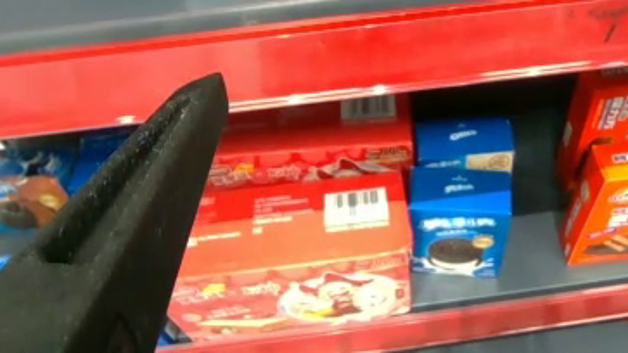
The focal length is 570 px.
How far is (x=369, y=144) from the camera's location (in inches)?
21.54

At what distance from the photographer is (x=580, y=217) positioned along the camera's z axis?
0.534m

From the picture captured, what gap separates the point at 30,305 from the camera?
0.081m

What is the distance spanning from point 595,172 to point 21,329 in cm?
49.6

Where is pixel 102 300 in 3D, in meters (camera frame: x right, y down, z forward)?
(-0.028, 0.017, 0.084)

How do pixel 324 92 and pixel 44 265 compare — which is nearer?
pixel 44 265

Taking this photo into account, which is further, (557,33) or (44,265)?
(557,33)

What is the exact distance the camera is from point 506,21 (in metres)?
0.260

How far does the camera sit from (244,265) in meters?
0.502

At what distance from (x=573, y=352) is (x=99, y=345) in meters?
0.957

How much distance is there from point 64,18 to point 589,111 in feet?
1.509

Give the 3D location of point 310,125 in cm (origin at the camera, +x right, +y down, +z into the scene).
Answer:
(-0.1, -5.2, 56.9)

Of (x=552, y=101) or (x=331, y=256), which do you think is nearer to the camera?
(x=331, y=256)

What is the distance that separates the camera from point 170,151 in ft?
0.348

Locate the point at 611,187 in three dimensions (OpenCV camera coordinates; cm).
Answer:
(26.3, 1.1, 46.9)

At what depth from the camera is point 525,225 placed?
24.63 inches

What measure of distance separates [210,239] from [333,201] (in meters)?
0.111

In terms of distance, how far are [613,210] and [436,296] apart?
20.2cm

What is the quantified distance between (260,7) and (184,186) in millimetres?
182

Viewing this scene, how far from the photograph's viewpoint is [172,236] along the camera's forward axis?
107 mm

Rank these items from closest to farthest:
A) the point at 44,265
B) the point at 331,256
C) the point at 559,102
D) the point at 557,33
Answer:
1. the point at 44,265
2. the point at 557,33
3. the point at 331,256
4. the point at 559,102

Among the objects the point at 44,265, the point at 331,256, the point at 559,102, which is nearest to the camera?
the point at 44,265

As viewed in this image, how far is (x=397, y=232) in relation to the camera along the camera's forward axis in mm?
492
